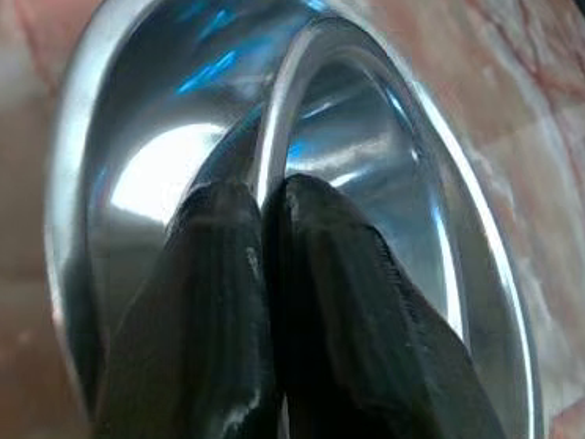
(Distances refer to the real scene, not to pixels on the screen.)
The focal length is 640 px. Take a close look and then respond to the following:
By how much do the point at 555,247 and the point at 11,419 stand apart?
361mm

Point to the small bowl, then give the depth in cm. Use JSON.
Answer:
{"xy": [375, 148], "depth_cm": 18.9}

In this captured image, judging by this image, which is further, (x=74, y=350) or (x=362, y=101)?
(x=362, y=101)

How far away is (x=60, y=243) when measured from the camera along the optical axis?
0.372 ft

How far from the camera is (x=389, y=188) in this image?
0.195 metres

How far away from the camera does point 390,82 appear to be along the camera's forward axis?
7.20 inches

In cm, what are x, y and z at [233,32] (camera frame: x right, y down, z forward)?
(-1.6, -5.0, 16.7)

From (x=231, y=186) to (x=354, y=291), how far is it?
2.5cm

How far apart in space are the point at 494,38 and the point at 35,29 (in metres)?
0.398

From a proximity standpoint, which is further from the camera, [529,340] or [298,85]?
[529,340]

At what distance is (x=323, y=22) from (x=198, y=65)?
0.039 m

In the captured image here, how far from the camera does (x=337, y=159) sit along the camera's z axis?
0.183 meters

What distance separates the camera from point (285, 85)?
0.113 metres

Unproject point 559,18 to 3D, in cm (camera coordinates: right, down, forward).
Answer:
(27.6, -21.0, 68.8)

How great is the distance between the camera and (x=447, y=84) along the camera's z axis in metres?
0.372

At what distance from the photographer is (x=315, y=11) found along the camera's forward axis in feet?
0.575

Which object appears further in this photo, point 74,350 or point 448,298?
point 448,298

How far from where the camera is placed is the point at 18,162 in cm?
14.1

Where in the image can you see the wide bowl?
[125,117]
